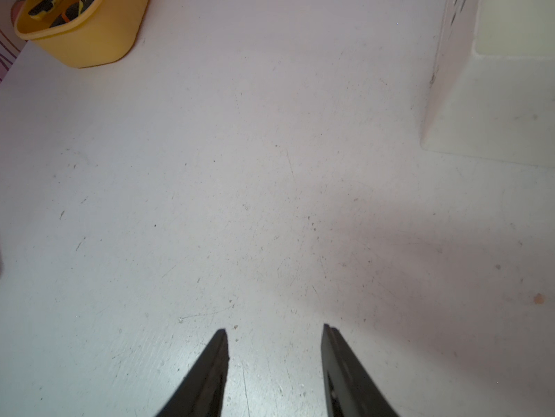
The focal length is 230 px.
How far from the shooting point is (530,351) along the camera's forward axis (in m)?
0.15

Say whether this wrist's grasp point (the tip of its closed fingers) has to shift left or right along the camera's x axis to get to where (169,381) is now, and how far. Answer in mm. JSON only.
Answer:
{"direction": "left", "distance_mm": 95}

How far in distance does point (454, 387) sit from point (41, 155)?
0.52m

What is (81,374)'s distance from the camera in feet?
0.74

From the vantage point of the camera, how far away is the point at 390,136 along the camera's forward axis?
0.703ft

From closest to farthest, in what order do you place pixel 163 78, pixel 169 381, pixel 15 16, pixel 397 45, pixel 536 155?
pixel 536 155
pixel 169 381
pixel 397 45
pixel 163 78
pixel 15 16

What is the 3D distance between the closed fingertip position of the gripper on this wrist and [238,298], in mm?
120

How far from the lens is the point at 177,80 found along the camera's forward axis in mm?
313

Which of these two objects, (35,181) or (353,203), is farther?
(35,181)

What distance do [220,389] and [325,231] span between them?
0.14 m

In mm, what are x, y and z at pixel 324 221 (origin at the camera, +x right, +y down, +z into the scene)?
(42, 11, 207)

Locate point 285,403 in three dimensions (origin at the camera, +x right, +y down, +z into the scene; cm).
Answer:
(0.7, 13.7, 17.6)

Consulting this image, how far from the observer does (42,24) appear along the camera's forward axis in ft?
1.17

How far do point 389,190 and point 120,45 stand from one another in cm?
41.0

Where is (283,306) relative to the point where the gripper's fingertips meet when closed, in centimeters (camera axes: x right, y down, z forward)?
(0.4, 2.6, 10.0)

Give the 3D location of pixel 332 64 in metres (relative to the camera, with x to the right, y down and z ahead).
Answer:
(0.060, -0.148, 0.256)

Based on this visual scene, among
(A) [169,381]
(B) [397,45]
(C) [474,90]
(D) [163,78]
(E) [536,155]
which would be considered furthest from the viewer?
(D) [163,78]

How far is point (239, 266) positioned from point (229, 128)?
14.5cm

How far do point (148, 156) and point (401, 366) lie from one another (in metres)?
0.32

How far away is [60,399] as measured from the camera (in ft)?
0.73

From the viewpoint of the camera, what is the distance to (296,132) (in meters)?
0.24

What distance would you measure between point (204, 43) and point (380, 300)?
358 mm

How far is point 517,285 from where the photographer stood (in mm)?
160

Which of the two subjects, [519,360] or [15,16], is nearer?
[519,360]

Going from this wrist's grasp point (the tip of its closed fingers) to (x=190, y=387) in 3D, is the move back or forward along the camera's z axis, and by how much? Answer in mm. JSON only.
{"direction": "back", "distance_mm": 31}

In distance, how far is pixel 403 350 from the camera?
165 mm

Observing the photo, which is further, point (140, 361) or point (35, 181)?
point (35, 181)
